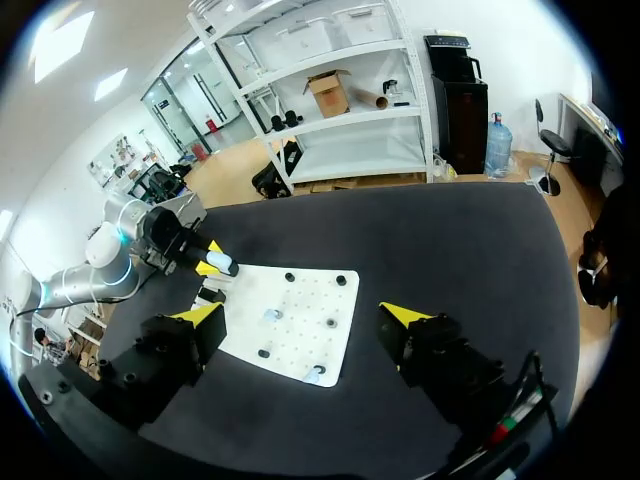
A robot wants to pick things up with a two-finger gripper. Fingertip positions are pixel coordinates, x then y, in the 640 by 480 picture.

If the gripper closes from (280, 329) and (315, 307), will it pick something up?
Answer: No

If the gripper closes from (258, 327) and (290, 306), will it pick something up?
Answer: Yes

